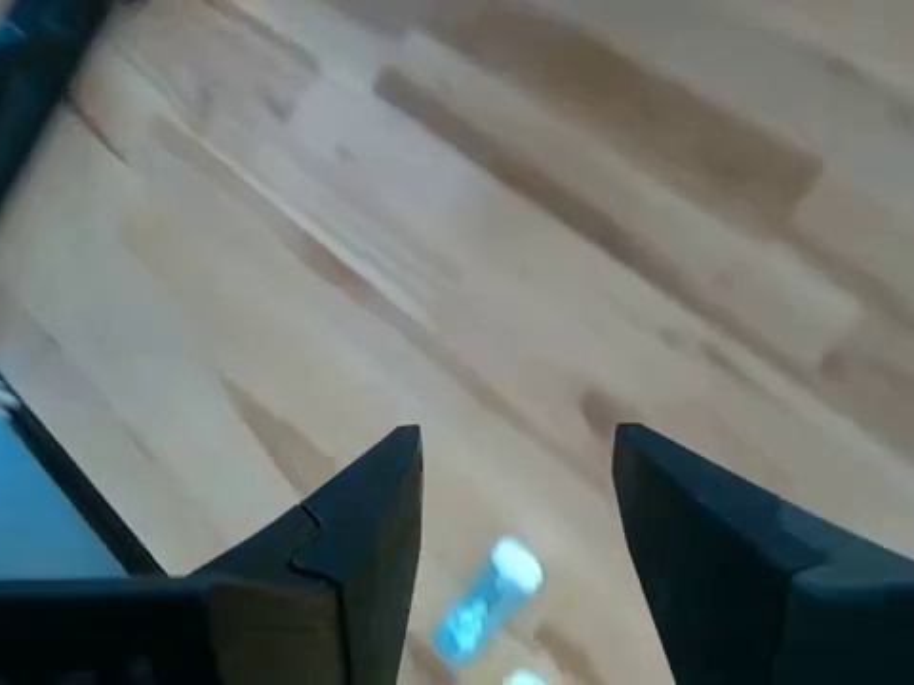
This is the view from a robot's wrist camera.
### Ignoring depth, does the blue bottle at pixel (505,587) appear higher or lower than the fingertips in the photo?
lower

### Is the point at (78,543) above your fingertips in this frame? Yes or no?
no

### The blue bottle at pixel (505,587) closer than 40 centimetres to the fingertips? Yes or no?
yes

